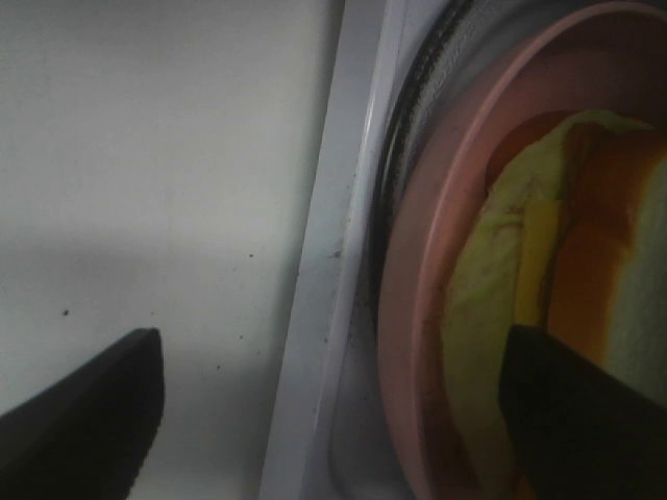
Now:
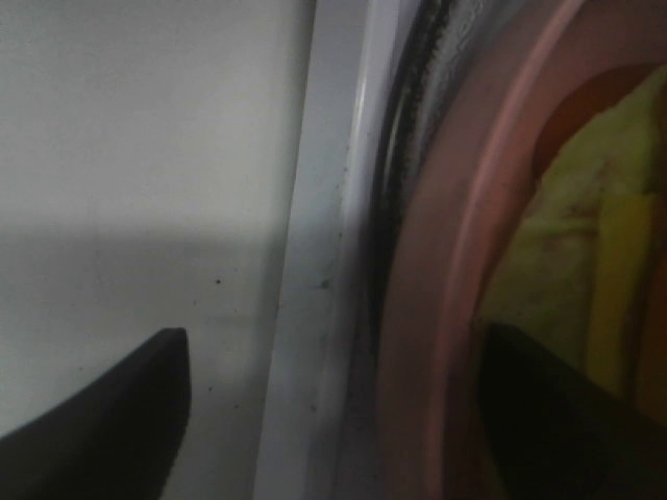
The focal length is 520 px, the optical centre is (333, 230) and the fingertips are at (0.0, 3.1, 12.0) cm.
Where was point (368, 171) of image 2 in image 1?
[371, 178]
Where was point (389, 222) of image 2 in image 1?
[385, 213]
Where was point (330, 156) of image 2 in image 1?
[344, 165]
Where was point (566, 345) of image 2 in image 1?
[503, 302]
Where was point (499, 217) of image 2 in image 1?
[462, 213]
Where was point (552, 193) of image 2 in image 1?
[498, 197]
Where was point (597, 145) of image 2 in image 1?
[527, 166]
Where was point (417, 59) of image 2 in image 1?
[407, 104]
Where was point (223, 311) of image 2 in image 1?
[253, 279]
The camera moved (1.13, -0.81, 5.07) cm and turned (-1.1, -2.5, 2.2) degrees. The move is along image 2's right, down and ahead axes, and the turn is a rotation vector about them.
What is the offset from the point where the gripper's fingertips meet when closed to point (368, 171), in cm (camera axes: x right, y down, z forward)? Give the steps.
In image 1: (371, 178)
Lens distortion: small
With the camera's turn undone = (371, 178) rotated by (1.1, 2.5, -2.2) degrees = (392, 166)
Parallax in x = 392 - 368 = 24 px
Pixels from centre = 392 - 333 = 59 px
Depth = (focal length × move right - pixels from centre × move ahead) / parallax = (520 × 1.13 - 59 × 5.07) / 24 = (587.6 - 299.13) / 24 = 288.47 / 24 = 12.0 cm
Right of the camera = (x - centre x) × depth / focal length = (368 - 333) × 12.0 / 520 = 0.8 cm
Down from the camera = (y - centre y) × depth / focal length = (171 - 230) × 12.0 / 520 = -1.4 cm
From the fingertips = (right, down, depth) - fingertips = (0.8, -1.4, 12.0) - (0.0, 3.1, 12.0) = (0.8, -4.5, 0.0) cm
Would closing now pinch that exact spot? no
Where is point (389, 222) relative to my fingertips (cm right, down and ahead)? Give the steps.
In image 1: (385, 213)
Lens distortion: small
With the camera's turn undone = (385, 213) rotated by (1.1, 2.5, -2.2) degrees = (407, 200)
Parallax in y = 200 - 222 = -22 px
Pixels from centre = 200 - 230 = -30 px
Depth = (focal length × move down - pixels from centre × move ahead) / parallax = (520 × (-0.81) - (-30) × 5.07) / (-22) = (-421.2 - (-152.1)) / (-22) = -269.1 / (-22) = 12.2 cm
Right of the camera = (x - centre x) × depth / focal length = (389 - 333) × 12.2 / 520 = 1.3 cm
Down from the camera = (y - centre y) × depth / focal length = (222 - 230) × 12.2 / 520 = -0.2 cm
From the fingertips = (right, down, depth) - fingertips = (1.3, -0.2, 12.2) - (0.0, 3.1, 12.0) = (1.3, -3.3, 0.2) cm
Would closing now pinch that exact spot? no
